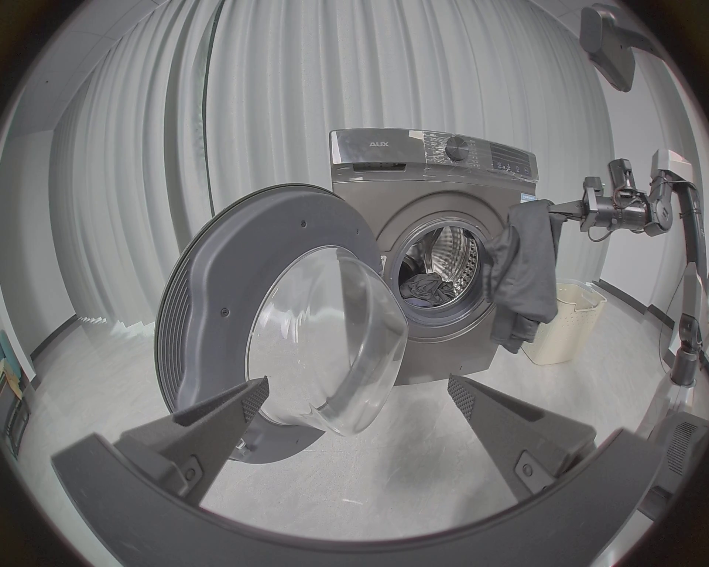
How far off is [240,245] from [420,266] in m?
0.76

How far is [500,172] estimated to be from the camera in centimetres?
38.2

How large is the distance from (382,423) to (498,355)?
66.7 centimetres

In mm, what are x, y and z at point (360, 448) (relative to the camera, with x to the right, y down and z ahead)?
(18, 531, 491)

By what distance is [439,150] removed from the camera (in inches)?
14.78

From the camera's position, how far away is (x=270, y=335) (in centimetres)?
18.9

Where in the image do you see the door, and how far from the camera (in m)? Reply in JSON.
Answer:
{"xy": [243, 279], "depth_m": 0.164}

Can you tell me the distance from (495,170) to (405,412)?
81.9cm

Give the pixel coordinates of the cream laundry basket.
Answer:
(564, 325)

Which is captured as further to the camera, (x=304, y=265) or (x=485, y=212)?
(x=485, y=212)

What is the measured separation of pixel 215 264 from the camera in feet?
0.45

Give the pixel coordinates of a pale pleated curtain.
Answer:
[149,185]

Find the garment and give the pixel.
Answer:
(524, 270)

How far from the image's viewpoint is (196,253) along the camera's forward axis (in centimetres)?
13.4

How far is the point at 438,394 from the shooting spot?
0.65m

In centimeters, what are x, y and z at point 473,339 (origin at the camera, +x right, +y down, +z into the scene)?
(43.6, 20.8, 61.2)

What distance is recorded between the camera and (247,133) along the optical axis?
739 mm

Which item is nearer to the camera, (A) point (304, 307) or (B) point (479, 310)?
(A) point (304, 307)

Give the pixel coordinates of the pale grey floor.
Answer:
[368, 473]

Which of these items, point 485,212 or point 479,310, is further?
point 479,310

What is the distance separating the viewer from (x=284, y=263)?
206 mm

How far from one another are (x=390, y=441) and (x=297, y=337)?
1.911ft
